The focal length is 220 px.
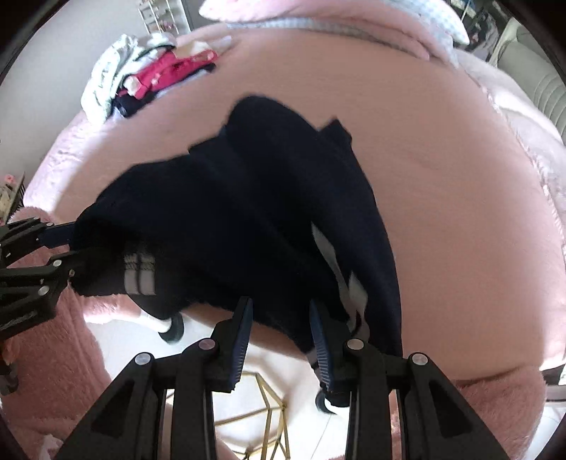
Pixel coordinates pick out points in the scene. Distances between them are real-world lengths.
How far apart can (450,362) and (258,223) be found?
201mm

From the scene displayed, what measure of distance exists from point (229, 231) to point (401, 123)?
274mm

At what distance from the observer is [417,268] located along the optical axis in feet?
0.535

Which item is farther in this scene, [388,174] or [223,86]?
[223,86]

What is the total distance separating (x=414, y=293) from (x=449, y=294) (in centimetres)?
4.0

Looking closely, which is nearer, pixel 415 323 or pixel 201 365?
pixel 201 365

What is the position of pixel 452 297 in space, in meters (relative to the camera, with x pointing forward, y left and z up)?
(0.149, -0.154, -0.047)

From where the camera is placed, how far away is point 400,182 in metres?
0.197

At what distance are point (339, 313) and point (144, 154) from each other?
12.72 inches

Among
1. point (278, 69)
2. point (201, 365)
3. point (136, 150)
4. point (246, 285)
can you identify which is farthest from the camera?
point (278, 69)

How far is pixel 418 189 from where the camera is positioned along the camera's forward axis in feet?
0.630

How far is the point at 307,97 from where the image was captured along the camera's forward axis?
0.877 feet

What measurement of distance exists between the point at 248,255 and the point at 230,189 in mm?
46

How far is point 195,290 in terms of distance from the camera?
0.140 m

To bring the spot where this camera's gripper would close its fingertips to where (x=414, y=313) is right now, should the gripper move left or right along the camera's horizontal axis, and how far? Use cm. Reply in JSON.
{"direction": "right", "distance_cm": 10.7}

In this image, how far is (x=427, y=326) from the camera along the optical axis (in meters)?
0.144

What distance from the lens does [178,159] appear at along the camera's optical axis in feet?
0.470

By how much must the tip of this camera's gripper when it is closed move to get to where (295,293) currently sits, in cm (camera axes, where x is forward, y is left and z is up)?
(0.3, -0.7, 0.7)

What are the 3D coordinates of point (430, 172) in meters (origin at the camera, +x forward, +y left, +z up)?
(0.199, -0.171, 0.083)

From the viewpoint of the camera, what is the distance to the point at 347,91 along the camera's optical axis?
272mm

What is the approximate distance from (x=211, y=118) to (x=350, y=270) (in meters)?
0.285

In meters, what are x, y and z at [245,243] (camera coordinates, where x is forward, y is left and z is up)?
(0.136, 0.023, 0.001)

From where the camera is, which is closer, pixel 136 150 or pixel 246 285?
pixel 246 285

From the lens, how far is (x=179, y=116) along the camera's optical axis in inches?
11.05

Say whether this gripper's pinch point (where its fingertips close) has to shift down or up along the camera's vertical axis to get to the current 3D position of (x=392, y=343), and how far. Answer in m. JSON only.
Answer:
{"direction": "down", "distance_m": 0.021}

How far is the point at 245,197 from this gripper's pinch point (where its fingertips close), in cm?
7.3

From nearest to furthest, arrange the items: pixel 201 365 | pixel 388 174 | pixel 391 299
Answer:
pixel 201 365 < pixel 391 299 < pixel 388 174
